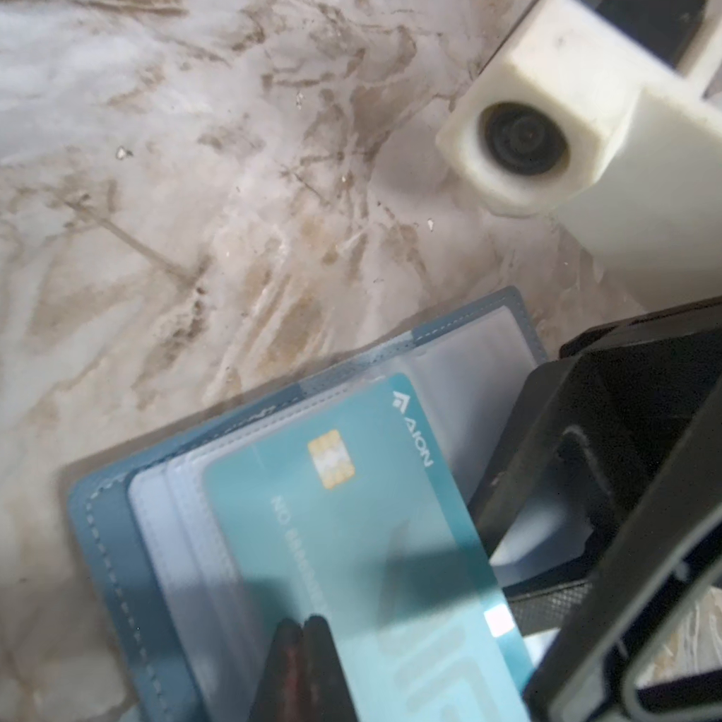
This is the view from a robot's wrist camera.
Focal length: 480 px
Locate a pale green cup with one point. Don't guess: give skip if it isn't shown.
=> skip
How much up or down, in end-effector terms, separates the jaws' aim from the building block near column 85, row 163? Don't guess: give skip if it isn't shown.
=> skip
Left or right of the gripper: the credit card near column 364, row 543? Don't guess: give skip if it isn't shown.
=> From the hand's current position, the credit card near column 364, row 543 is to the right.
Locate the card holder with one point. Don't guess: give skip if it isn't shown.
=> column 102, row 543
